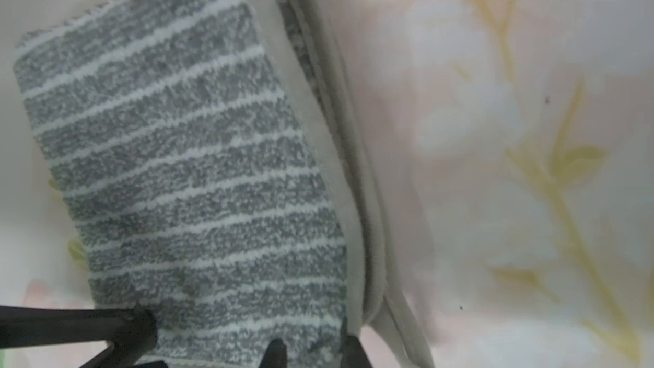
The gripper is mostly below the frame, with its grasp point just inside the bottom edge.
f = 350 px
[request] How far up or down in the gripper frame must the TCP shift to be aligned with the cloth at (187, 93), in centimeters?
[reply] 5.2 cm up.
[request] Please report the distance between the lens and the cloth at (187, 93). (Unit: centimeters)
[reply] About 12.5 cm.
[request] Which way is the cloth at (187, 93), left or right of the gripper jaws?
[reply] Left.
